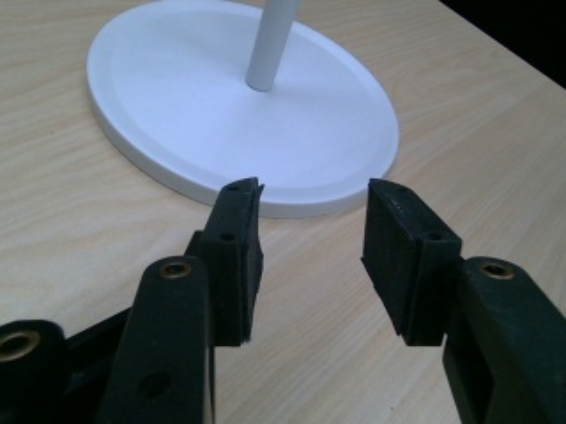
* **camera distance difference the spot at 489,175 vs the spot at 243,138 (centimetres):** 7.3
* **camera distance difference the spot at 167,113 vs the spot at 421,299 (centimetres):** 13.6
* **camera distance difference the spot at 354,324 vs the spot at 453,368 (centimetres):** 11.0
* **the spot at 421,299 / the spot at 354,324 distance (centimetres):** 10.9
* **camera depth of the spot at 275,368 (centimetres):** 16.1
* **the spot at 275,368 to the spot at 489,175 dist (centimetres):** 23.3
